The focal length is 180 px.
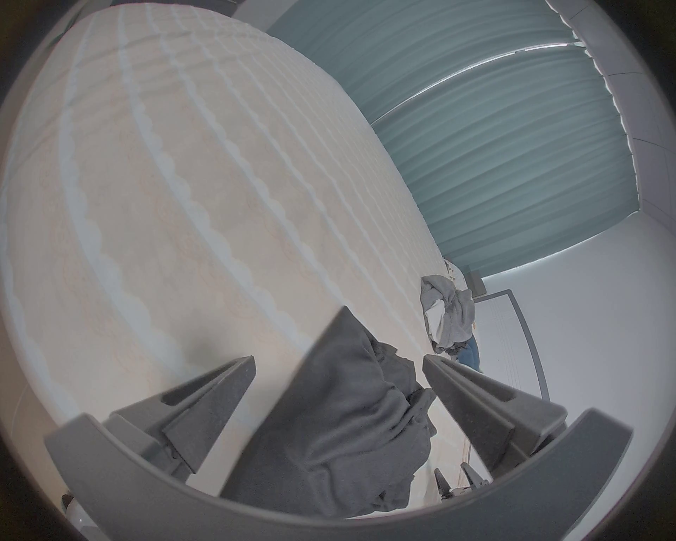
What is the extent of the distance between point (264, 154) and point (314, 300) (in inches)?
7.35

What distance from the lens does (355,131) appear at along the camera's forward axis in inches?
22.86

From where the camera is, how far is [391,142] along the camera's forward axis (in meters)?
1.255

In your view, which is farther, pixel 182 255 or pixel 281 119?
pixel 281 119

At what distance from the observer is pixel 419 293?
48.7 cm

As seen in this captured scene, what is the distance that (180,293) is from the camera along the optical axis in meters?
0.097

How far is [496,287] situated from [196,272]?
1.922 meters

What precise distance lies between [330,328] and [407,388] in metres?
0.181

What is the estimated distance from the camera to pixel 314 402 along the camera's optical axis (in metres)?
0.133

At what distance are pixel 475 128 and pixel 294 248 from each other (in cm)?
166.4

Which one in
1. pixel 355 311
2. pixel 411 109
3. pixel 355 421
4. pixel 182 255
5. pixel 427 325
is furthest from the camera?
pixel 411 109

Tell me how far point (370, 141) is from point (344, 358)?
0.915 metres

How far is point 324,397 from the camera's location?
0.141 m

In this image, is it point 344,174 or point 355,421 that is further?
point 344,174

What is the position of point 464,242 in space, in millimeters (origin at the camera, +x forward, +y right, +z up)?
(1444, 1153, 256)

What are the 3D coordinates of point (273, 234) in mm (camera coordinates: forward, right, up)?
(173, -63, 36)

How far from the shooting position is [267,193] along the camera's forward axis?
0.181m

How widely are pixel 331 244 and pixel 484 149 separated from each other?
1613 millimetres

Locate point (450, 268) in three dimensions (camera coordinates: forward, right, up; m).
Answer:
(1.229, 0.841, 0.018)

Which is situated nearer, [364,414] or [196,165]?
[196,165]

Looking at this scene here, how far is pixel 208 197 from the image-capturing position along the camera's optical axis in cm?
12.9

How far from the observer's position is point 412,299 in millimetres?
416

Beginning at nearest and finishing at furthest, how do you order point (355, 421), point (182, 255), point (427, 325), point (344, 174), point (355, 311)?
point (182, 255), point (355, 421), point (355, 311), point (344, 174), point (427, 325)
